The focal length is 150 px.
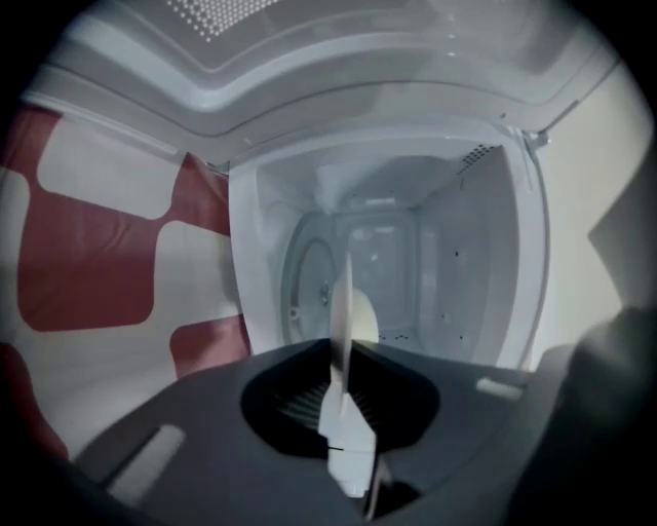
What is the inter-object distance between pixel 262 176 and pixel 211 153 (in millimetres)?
41

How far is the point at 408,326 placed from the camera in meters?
0.338

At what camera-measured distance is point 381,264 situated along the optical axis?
13.31 inches

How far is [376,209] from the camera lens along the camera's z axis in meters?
0.307

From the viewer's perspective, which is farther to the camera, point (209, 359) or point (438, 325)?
point (438, 325)

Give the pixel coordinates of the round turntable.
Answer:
(307, 292)

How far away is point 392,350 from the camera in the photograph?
0.248 ft

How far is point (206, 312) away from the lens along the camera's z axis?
0.329ft

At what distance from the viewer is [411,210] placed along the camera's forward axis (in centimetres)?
29.5

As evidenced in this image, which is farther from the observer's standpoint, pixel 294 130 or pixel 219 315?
pixel 219 315

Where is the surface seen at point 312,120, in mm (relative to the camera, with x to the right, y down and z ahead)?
(-10, -78, 67)

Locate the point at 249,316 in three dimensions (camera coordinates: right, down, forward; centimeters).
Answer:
(-6.8, 4.6, 11.8)

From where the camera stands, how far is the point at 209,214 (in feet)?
0.353

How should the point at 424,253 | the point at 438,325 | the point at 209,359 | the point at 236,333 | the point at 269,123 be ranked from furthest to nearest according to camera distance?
the point at 424,253 → the point at 438,325 → the point at 236,333 → the point at 209,359 → the point at 269,123

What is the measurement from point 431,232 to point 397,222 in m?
0.085

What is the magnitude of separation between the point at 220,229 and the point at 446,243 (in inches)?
11.51

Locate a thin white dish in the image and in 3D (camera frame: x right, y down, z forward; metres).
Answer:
(342, 338), at (0.007, 0.046, 0.089)

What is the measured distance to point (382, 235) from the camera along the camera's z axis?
33.0 centimetres

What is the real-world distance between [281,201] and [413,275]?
12.27 inches
